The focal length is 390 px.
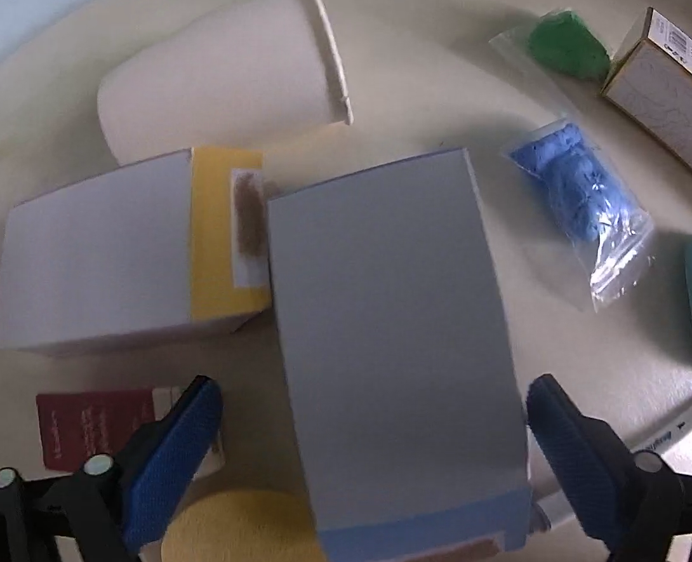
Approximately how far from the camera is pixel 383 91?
17.1cm

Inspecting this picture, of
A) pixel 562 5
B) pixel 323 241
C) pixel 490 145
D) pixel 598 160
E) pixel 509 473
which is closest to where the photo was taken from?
pixel 509 473

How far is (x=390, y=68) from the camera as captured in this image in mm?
176

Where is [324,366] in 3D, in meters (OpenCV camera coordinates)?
(-0.006, 0.023, 0.102)

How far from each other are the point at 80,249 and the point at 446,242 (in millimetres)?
123

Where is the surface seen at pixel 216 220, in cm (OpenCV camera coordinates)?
(-4.1, -1.9, 11.8)

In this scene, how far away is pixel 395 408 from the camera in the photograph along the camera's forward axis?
0.317ft

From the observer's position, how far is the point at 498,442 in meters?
0.090

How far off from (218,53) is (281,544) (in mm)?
168

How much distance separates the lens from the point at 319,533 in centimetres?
8.9

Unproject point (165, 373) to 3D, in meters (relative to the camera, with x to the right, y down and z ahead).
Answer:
(-0.069, 0.035, 0.136)

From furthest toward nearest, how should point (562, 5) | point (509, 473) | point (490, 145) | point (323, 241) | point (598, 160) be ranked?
1. point (562, 5)
2. point (490, 145)
3. point (598, 160)
4. point (323, 241)
5. point (509, 473)

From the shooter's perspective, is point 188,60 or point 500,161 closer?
point 188,60

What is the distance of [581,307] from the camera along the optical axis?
0.448 feet

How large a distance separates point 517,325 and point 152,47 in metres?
0.179

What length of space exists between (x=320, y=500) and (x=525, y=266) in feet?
0.370

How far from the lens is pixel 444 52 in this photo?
17.9 centimetres

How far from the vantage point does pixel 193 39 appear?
0.380 ft

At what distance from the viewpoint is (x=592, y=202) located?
13.1cm

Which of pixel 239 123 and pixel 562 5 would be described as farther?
pixel 562 5

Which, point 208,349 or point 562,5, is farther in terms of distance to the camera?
point 562,5

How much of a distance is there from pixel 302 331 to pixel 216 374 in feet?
0.166
